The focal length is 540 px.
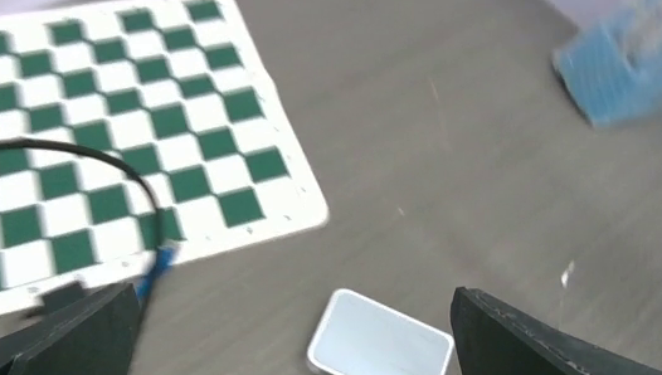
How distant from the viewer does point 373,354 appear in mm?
416

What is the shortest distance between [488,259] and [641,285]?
14.9 cm

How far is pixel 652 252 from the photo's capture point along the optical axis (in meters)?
0.541

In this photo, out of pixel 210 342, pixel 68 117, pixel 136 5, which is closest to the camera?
pixel 210 342

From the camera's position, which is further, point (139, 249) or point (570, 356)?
point (139, 249)

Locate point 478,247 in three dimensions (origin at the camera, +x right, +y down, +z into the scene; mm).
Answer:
(138, 57, 512)

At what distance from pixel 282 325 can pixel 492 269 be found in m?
0.201

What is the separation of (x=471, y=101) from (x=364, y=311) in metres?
0.293

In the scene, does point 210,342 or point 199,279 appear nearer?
point 210,342

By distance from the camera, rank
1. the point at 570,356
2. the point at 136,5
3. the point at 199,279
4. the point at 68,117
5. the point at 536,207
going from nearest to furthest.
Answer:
the point at 570,356 → the point at 199,279 → the point at 68,117 → the point at 536,207 → the point at 136,5

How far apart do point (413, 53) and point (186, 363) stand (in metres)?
0.423

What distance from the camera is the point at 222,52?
0.593 metres

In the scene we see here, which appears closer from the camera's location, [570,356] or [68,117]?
[570,356]

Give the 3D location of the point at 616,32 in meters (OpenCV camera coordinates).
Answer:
(0.293, -0.159, 0.586)

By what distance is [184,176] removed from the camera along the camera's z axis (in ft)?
1.643

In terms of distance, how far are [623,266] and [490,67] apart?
26.3 cm

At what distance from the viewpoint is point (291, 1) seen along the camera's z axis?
656 millimetres

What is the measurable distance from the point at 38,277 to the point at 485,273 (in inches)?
15.20

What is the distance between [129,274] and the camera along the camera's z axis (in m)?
0.441

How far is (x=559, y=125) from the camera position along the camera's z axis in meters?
0.614

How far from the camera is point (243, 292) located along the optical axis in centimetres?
45.0

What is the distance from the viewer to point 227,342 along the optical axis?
42.5 cm

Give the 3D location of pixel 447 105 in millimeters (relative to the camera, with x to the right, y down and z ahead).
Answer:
(125, -88, 605)
